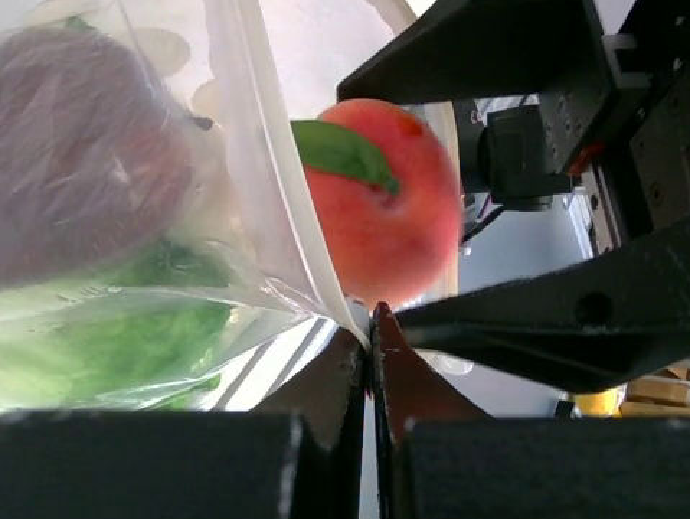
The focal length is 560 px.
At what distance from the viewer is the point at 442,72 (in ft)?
0.670

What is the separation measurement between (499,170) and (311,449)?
458 millimetres

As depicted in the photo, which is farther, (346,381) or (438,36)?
(438,36)

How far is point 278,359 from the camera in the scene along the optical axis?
41.8 cm

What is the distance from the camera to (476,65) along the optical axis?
20.3 centimetres

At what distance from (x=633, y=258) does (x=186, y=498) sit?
4.43 inches

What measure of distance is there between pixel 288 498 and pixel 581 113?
184 millimetres

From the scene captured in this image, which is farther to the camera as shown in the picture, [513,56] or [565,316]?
[513,56]

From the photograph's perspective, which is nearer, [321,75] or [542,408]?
[321,75]

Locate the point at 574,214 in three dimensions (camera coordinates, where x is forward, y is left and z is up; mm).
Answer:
(849, -354, 70)

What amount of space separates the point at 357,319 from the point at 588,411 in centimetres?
81.4

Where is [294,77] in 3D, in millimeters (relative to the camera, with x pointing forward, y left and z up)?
(425, 38, 138)

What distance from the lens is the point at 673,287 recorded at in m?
0.114

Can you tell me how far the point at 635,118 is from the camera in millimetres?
176

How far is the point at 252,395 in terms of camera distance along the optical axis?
401 mm

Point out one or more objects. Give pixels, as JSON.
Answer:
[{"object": "bag wall", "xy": [196, 183]}, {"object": "peach-coloured fruit", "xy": [391, 205]}]

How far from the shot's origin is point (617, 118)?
0.177 meters

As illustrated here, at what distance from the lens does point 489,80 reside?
20.9 cm
